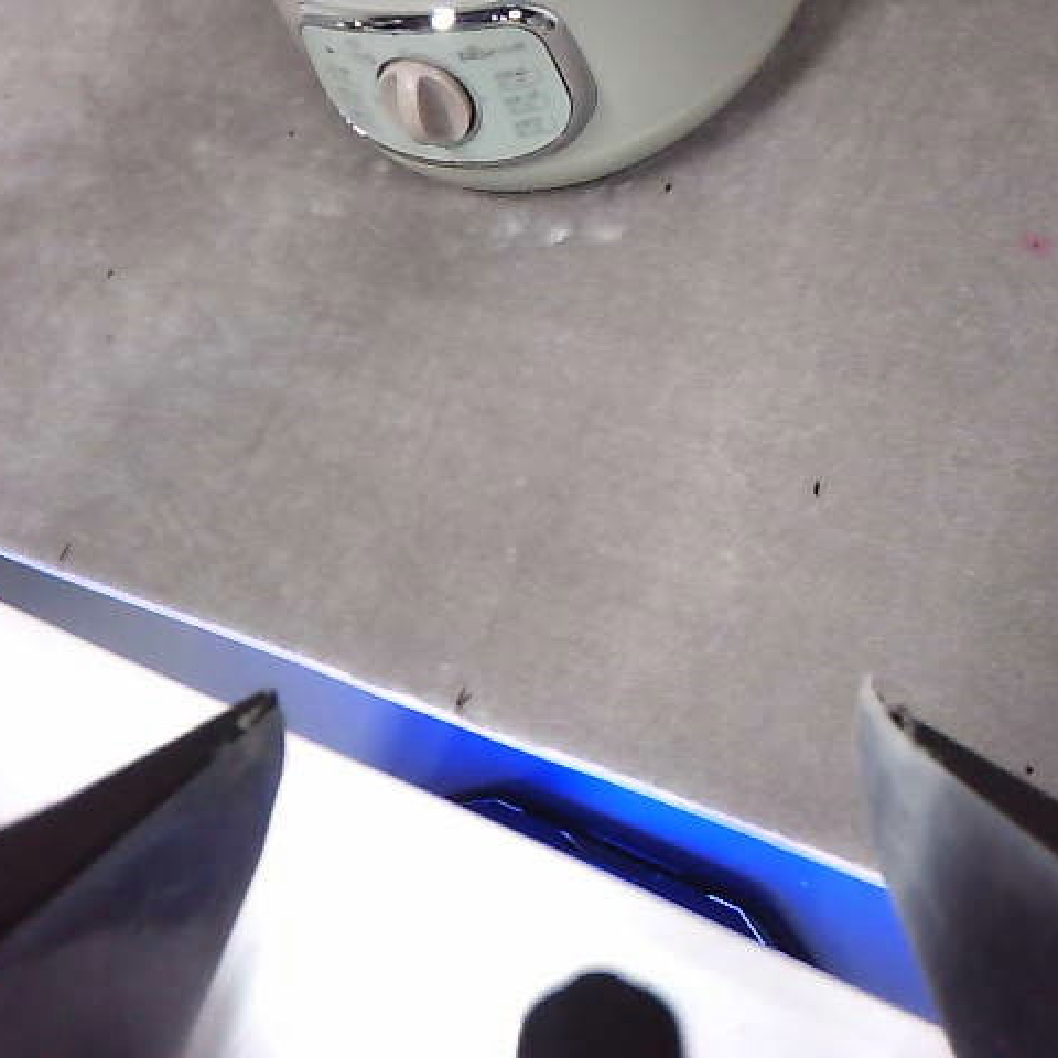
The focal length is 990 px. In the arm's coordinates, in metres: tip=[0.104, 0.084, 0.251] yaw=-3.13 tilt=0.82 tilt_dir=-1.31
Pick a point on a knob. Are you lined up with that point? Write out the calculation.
Knob: pixel (424, 98)
Going straight down, the gripper lands at: (762, 895)
Gap right in the image ≈ -0.103 m
Gap up in the image ≈ 0.282 m
Image right, in the arm's axes = (cos(yaw), sin(yaw)) = (cos(-3.13), sin(-3.13)) = (-1.000, -0.012)
Image up, in the arm's axes = (-sin(yaw), cos(yaw)) = (0.012, -1.000)
Move = gap right × image right + gap up × image up = -0.103 × (-1.000, -0.012) + 0.282 × (0.012, -1.000) = (0.106, -0.281) m
Target = tip + move = (0.104, 0.084) + (0.106, -0.281) = (0.210, -0.197) m
Length of the move = √(0.106² + (-0.281)²) = 0.300 m
Lined up (within 0.02 m)? 0.300 ≥ 0.02, so no
